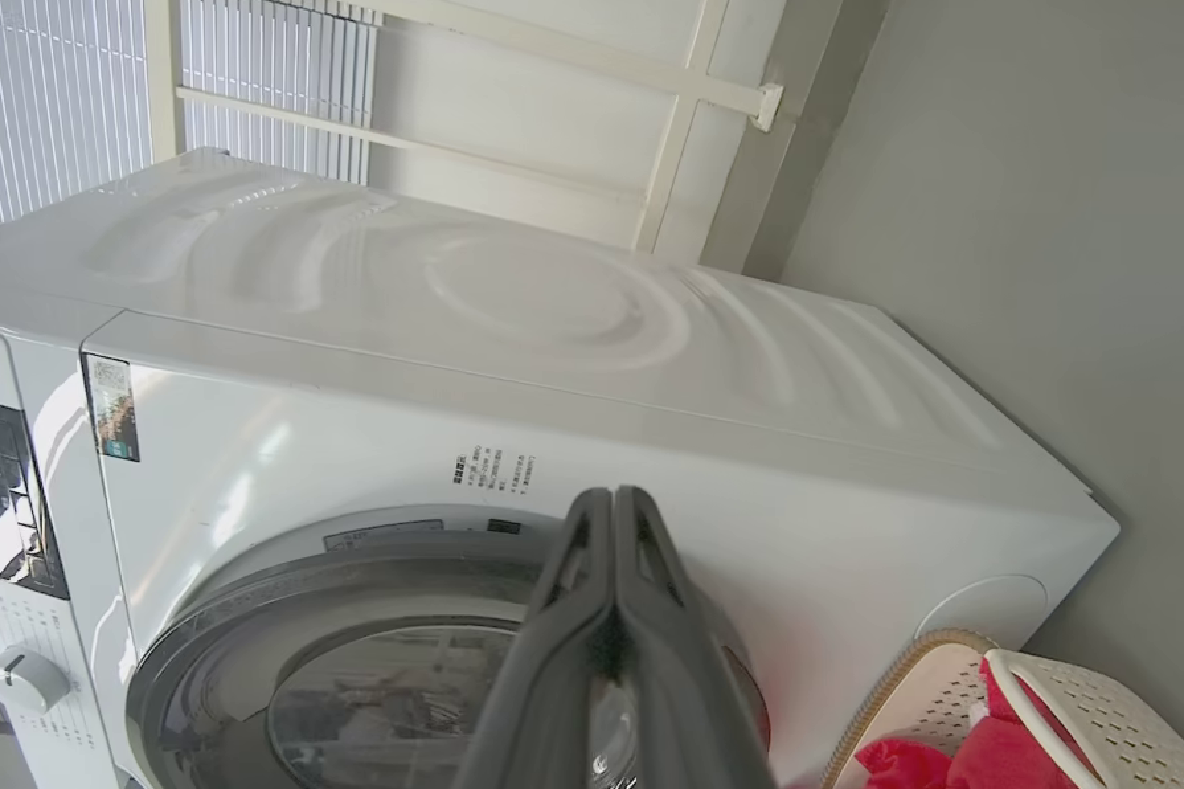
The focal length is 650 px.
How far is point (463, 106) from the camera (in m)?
1.140
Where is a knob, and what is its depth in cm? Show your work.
Pixel: (27, 681)
Opposite edges: (0, 654), (51, 706)
Size in pixels = √((51 - 0)² + (706 - 654)²) = 73 px
Actual size ≈ 5.3 cm
Distance from the camera = focal length · actual size / size in pixels = 650 · 5.3 / 73 = 47.2 cm
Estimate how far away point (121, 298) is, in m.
0.384
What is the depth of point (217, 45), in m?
1.023
